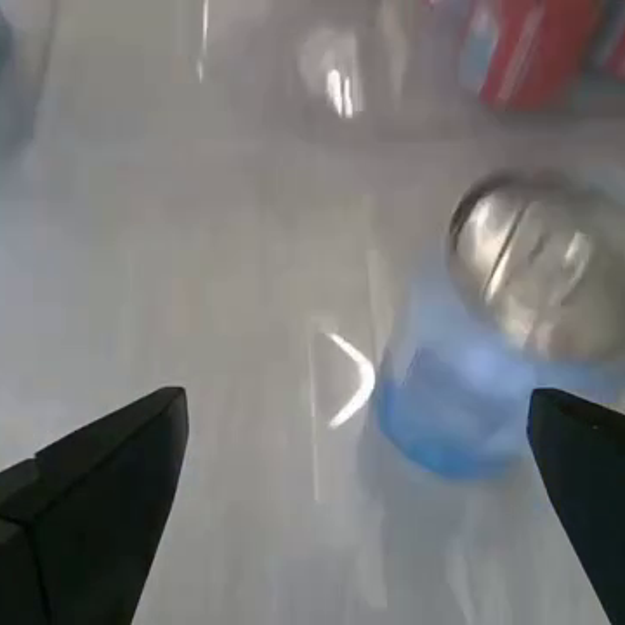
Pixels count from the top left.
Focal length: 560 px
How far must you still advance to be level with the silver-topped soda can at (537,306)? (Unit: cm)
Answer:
The gripper's remaining advance to be level with the silver-topped soda can at (537,306) is 3.1 centimetres.
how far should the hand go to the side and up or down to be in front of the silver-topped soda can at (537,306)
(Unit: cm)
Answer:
To center the silver-topped soda can at (537,306) on the tool axis, the gripper moves 4.3 centimetres to the right and 1.2 centimetres up.
